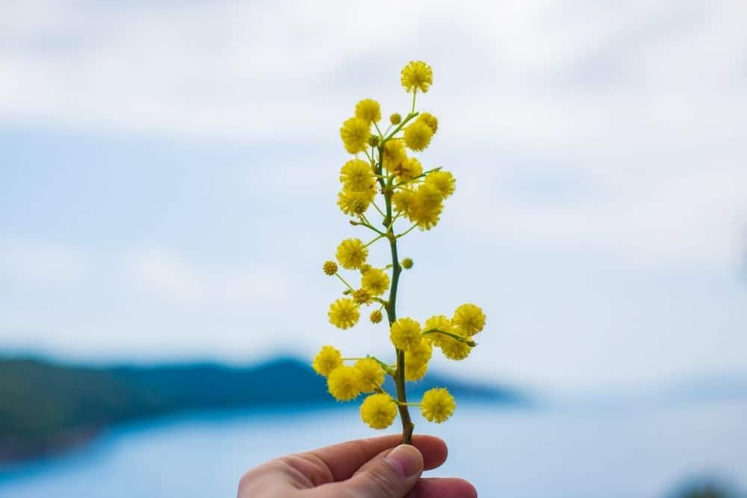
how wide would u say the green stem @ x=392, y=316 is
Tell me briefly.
A grasp on the green stem @ x=392, y=316 requires a jaw opening of about 0.3 cm.
